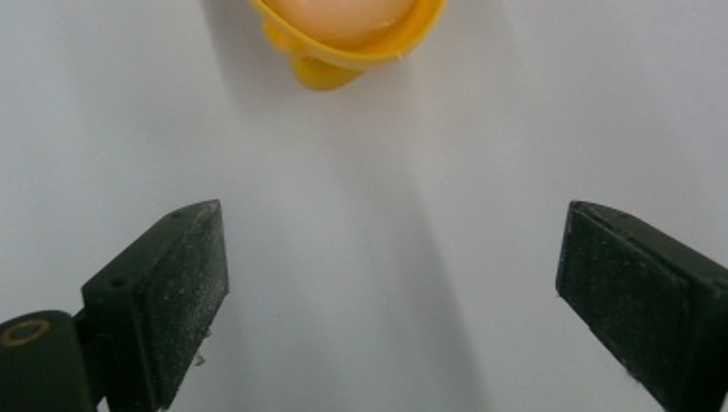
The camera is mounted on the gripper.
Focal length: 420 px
Query: Work out how far pixel [495, 123] is from the camera's viewpoint. In mm, please.
Result: 171
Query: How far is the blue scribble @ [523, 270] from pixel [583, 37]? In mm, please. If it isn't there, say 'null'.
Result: null
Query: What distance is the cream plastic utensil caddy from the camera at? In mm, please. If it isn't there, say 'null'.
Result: null
Query: Is it the case that pixel [591, 71] is closer to the camera than pixel [309, 50]?
Result: no
